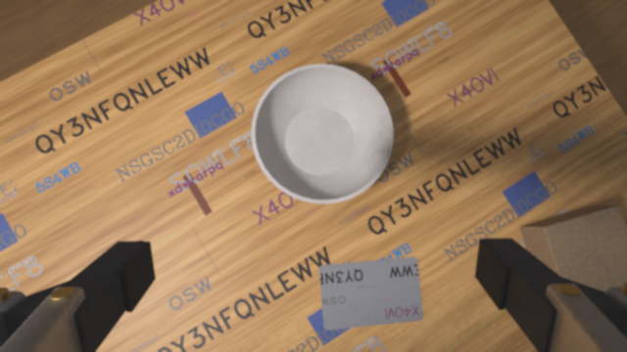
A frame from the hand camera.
Any idea how far the spot at pixel 269,13 is from the box at pixel 582,245?
Around 33.2 cm.

What's the length of the vector from the bowl at pixel 321,133 to the spot at pixel 548,4?
It's about 25.5 cm.

Range to the card at pixel 370,293?
Roughly 33.9 cm.

